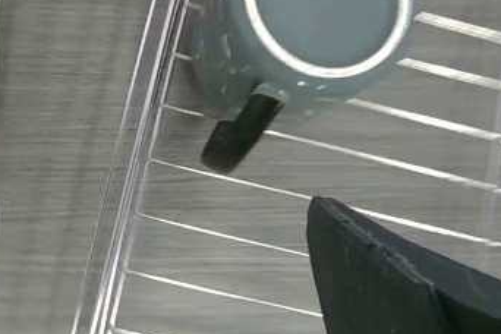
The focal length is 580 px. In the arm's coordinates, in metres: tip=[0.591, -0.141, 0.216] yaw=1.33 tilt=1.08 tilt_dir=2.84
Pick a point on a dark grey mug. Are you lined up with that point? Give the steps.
Dark grey mug: pixel (303, 27)
Going straight down, the gripper lands at: (120, 229)
Gap right in the image ~ 0.067 m
Gap up in the image ~ 0.077 m
Image right, in the arm's axes = (cos(yaw), sin(yaw)) = (cos(1.33), sin(1.33)) = (0.238, 0.971)
Image up, in the arm's axes = (-sin(yaw), cos(yaw)) = (-0.971, 0.238)
Move = gap right * image right + gap up * image up = 0.067 * (0.238, 0.971) + 0.077 * (-0.971, 0.238) = (-0.059, 0.083) m
Target = tip + move = (0.591, -0.141) + (-0.059, 0.083) = (0.532, -0.058) m
Distance to move = sqrt((-0.059)**2 + 0.083**2) = 0.102 m
Lined up (within 0.02 m)? 0.102 >= 0.02, so no
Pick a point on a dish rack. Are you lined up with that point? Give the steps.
Dish rack: pixel (492, 151)
Going straight down, the gripper lands at: (120, 229)
Gap right in the image ~ 0.231 m
Gap up in the image ~ 0.049 m
Image right, in the arm's axes = (cos(yaw), sin(yaw)) = (cos(1.33), sin(1.33)) = (0.238, 0.971)
Image up, in the arm's axes = (-sin(yaw), cos(yaw)) = (-0.971, 0.238)
Move = gap right * image right + gap up * image up = 0.231 * (0.238, 0.971) + 0.049 * (-0.971, 0.238) = (0.007, 0.236) m
Target = tip + move = (0.591, -0.141) + (0.007, 0.236) = (0.598, 0.095) m
Distance to move = sqrt(0.007**2 + 0.236**2) = 0.236 m
Lined up (within 0.02 m)? 0.236 >= 0.02, so no
